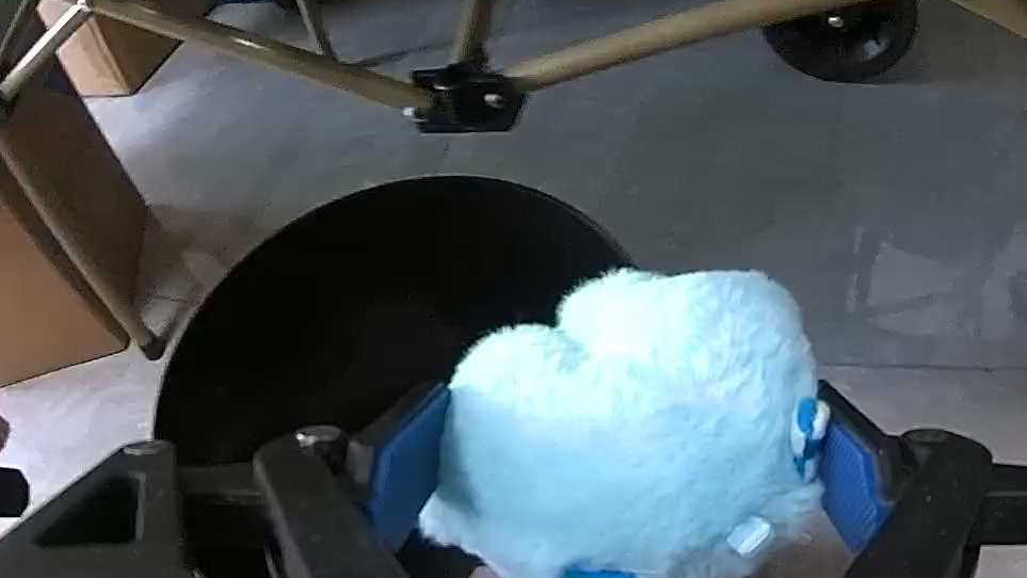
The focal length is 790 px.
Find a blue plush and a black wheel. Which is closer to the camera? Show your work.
Blue plush: pixel (631, 449), depth ~ 11.2 cm
Black wheel: pixel (863, 39), depth ~ 77.2 cm
Comparison: 11.2 < 77.2
Closer: blue plush
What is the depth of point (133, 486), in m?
0.076
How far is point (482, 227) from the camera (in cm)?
37.4
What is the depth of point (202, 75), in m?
0.972
